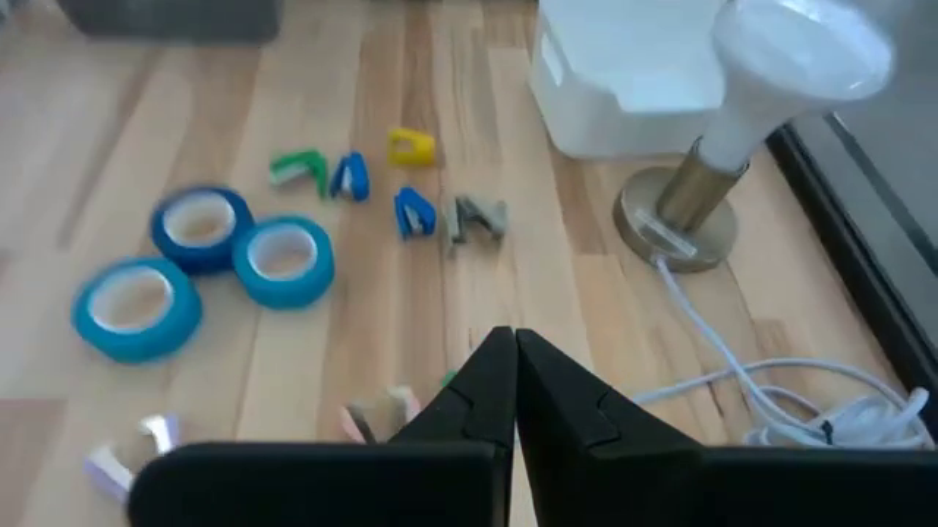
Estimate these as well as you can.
Ranked by vertical place in the image, with rank 1 nearest the top edge, which of the blue tape roll at (138, 305) or the carried blue roll at (202, 218) has the lower-numbered rank? -> the carried blue roll
If the gripper must avoid moving toward the carried blue roll at (202, 218), should it shift right or left in the camera image? -> right
After mirroring the image top-to-bottom, is the blue tape roll at (138, 305) on the right or left side? -> left
A scan reads the image's pixels row by row starting from the top. Which does it reach first, the blue tape roll at (138, 305) or the carried blue roll at (202, 218)? -> the carried blue roll
